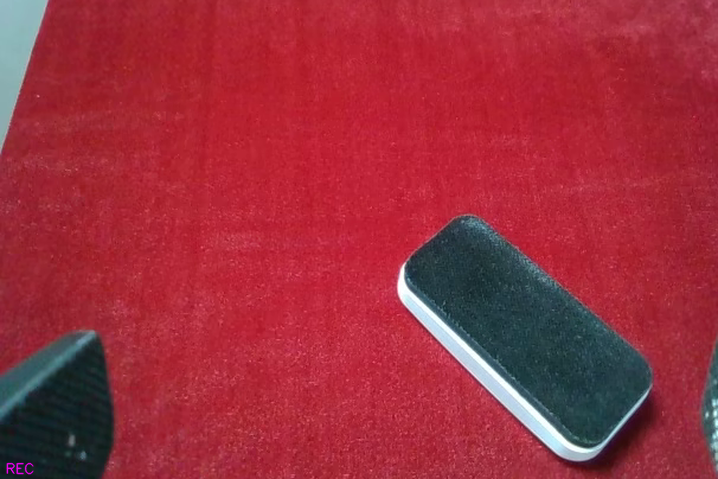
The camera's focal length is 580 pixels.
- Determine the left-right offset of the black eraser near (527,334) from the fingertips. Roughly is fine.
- Right by 77 millimetres.
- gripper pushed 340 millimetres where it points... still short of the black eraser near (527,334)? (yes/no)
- No.
